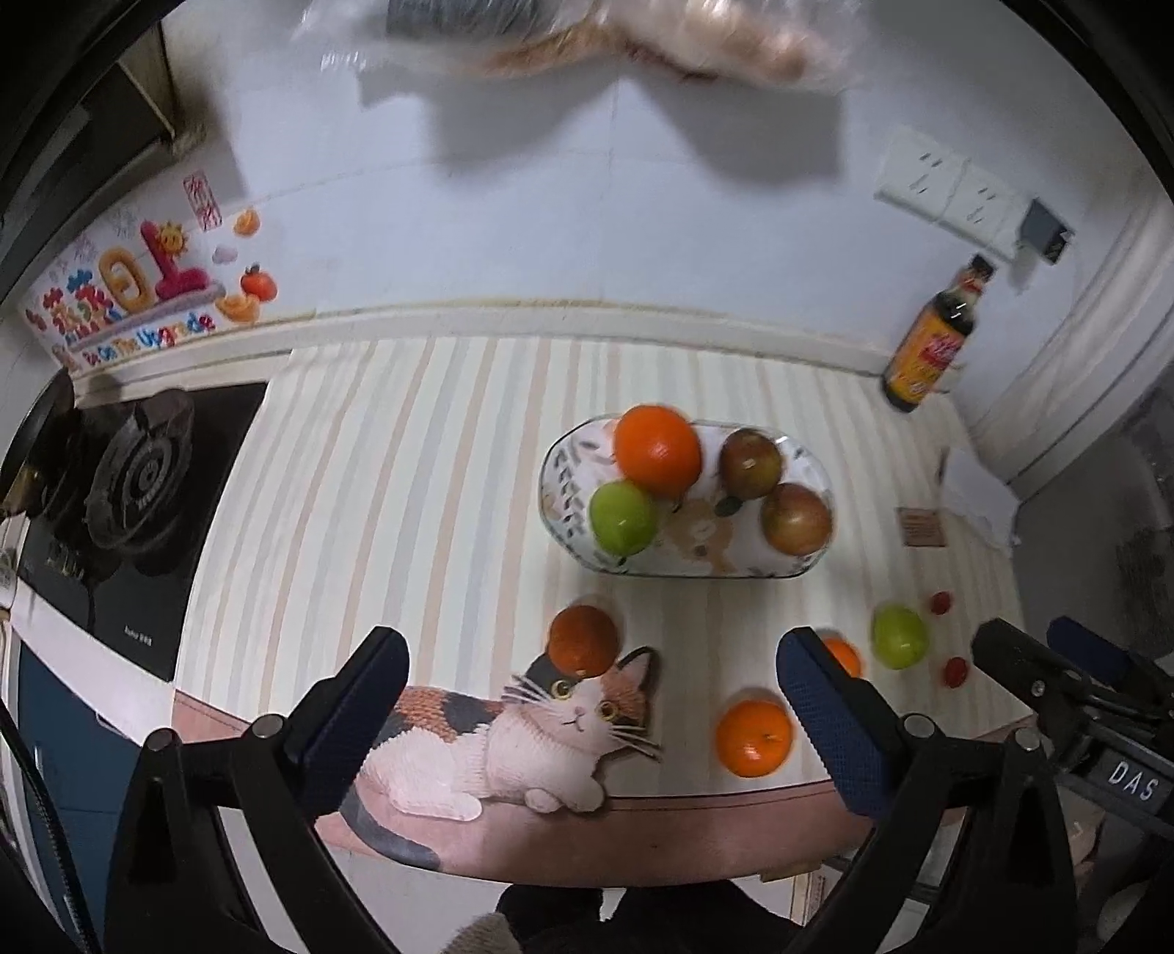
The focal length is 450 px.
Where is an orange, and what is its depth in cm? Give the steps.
Location: (658, 448)
Edge pixels: (618, 422), (699, 476)
Size in pixels = sqrt((699 - 618)^2 + (476 - 422)^2) = 97 px
Real size: about 8.1 cm
Depth = focal length * real size / size in pixels = 450 * 8.1 / 97 = 37.6 cm
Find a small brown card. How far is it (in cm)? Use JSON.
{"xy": [919, 525], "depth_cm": 41.0}
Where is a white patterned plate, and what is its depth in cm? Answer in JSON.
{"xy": [703, 538], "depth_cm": 38.7}
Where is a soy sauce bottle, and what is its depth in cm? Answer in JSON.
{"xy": [943, 326], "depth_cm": 36.5}
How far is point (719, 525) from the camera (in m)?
0.393
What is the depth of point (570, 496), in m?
0.397
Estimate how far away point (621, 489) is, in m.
0.351
